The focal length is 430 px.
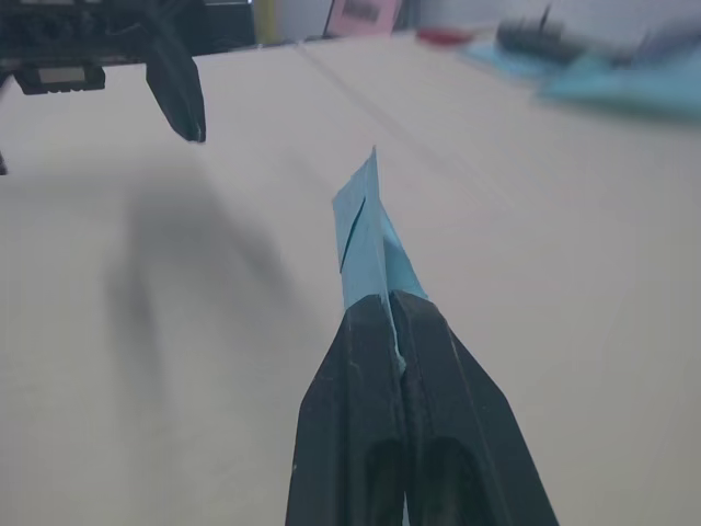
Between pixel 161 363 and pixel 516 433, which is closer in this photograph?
pixel 516 433

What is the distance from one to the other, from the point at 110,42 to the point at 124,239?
132 mm

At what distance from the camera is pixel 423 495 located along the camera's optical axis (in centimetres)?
6.1

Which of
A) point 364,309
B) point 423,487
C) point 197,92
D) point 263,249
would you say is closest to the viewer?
point 423,487

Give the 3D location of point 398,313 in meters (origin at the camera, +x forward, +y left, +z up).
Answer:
(0.079, -0.009, -0.010)

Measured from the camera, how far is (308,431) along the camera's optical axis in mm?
61

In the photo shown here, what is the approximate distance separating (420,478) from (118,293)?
8.82 inches

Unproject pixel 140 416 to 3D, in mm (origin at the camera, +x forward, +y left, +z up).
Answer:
(176, 87, -65)

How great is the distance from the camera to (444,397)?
0.062m

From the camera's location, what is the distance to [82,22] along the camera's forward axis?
0.552 ft

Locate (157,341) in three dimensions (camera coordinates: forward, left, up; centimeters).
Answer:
(20.8, 9.5, -3.9)

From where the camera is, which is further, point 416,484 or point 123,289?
point 123,289

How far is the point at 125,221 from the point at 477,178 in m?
0.256

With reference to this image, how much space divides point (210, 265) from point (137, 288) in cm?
4.1

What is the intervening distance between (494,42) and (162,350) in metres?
0.623

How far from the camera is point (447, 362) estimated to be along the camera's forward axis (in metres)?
0.068

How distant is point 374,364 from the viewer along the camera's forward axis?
2.65 inches

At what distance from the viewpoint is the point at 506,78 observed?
0.507 meters

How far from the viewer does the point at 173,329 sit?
21.5cm

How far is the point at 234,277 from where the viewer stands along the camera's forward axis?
24.4cm

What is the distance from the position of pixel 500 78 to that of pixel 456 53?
110 mm

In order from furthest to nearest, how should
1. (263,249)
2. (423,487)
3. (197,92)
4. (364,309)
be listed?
(263,249)
(197,92)
(364,309)
(423,487)
